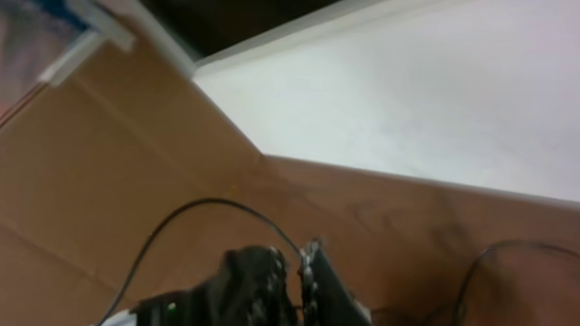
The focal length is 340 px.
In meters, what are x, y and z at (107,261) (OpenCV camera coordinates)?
(-0.522, 0.279, 0.967)

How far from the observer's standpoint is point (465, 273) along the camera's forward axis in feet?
1.714

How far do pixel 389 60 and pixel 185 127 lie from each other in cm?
73.0

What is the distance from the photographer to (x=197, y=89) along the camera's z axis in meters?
1.049

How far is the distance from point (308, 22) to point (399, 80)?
0.177 metres

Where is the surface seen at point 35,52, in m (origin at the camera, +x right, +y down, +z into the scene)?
(-0.628, -0.273, 0.816)

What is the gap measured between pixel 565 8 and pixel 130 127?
96.0 cm

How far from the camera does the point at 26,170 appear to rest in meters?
0.837

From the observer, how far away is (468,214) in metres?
0.584

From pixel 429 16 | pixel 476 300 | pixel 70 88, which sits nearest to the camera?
pixel 429 16

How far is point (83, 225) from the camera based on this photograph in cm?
92.3

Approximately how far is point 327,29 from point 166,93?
644 mm

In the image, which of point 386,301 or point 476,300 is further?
point 386,301

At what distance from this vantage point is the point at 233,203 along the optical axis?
3.620ft

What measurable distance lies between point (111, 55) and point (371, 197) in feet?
2.544

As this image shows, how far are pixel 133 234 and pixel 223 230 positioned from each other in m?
0.261

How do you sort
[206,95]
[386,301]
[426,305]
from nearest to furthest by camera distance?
[426,305] < [386,301] < [206,95]

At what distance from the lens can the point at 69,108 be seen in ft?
2.855

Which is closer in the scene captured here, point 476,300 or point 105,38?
point 476,300

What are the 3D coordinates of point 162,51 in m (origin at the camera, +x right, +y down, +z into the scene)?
(-0.371, -0.326, 0.979)

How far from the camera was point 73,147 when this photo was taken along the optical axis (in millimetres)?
885

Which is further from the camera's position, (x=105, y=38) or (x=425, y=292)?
(x=105, y=38)

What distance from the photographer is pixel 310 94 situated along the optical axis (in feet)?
2.269
